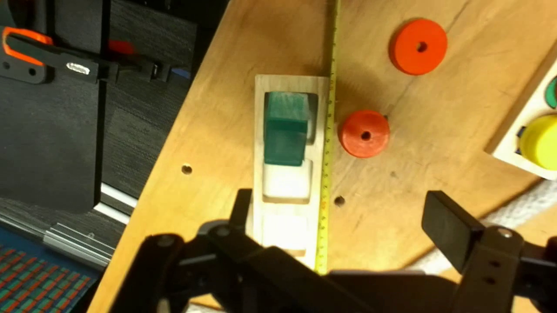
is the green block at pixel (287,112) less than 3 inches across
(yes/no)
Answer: yes
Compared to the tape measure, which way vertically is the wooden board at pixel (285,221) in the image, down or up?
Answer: down
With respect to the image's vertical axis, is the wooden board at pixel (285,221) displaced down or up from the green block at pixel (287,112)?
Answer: down
